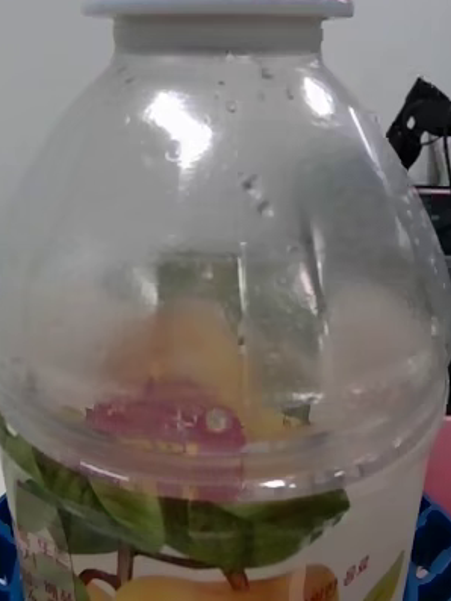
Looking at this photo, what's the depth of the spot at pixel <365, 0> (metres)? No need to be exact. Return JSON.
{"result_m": 1.98}
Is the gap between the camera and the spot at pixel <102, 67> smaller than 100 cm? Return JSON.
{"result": false}
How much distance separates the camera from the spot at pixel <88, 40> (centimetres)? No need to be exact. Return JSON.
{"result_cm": 142}
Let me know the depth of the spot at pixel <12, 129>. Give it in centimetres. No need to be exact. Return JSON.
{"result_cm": 137}
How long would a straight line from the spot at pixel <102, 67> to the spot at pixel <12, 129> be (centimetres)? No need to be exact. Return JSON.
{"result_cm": 28}
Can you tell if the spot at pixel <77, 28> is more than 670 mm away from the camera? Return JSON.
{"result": true}
